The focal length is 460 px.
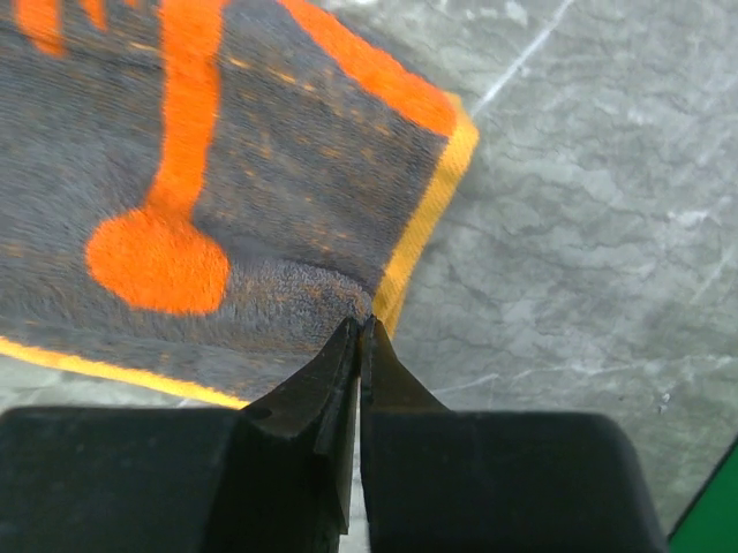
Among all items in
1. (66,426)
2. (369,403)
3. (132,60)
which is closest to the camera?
(66,426)

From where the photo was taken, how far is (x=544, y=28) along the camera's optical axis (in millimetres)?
151

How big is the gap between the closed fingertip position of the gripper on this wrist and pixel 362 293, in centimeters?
1.7

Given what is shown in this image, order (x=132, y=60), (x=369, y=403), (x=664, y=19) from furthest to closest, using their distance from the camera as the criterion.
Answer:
(x=664, y=19) > (x=132, y=60) > (x=369, y=403)

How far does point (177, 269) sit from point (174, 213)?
0.02m

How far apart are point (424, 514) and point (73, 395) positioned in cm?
18.0

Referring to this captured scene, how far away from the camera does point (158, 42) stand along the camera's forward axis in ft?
0.43

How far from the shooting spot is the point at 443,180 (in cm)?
15.5

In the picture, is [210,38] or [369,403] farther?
[210,38]

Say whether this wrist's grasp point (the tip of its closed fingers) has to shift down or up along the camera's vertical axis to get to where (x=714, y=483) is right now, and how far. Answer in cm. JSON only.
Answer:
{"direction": "down", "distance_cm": 8.4}

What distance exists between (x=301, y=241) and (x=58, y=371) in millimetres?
100

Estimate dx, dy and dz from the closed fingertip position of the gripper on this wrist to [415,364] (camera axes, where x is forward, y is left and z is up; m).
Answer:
(0.032, -0.020, -0.018)

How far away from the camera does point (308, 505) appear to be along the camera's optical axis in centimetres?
6.0

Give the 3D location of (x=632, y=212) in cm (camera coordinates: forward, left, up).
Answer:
(17.5, -9.9, 2.4)

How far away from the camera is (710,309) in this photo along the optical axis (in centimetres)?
19.3

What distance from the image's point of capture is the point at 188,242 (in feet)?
0.49

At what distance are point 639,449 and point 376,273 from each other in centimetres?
15.5

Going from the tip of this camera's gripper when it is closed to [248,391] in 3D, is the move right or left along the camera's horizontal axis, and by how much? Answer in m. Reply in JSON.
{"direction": "left", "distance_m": 0.043}

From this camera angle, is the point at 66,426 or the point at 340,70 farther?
the point at 340,70

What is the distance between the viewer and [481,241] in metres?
0.17

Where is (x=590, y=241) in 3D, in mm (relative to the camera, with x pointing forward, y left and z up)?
(176, -83, 13)

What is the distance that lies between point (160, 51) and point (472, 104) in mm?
99

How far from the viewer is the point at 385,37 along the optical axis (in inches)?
5.72

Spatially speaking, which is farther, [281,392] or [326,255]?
[326,255]

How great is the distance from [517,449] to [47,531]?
0.03 metres

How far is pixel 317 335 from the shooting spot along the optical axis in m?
0.16

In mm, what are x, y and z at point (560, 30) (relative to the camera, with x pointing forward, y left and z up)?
(152, -62, 82)
